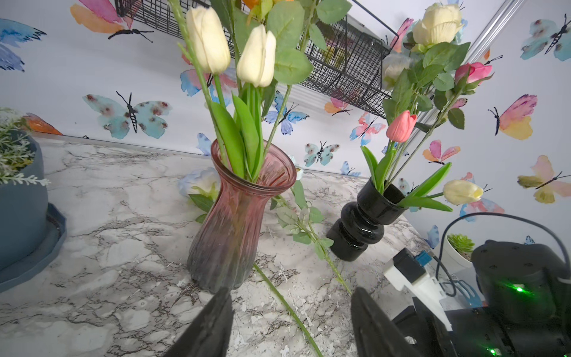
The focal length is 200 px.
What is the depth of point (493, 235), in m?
0.622
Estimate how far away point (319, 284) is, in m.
0.400
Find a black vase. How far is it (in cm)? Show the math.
Position in the image: (357, 229)
Opposite edges: (333, 252), (396, 187)
Size in pixels = √((396 − 333)² + (252 − 187)²) = 91 px
Real size ≈ 19.7 cm
Depth = focal length × real size / size in pixels = 200 × 19.7 / 91 = 43.3 cm
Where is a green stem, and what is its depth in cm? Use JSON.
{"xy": [272, 288], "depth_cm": 34.4}
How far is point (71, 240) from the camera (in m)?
0.284
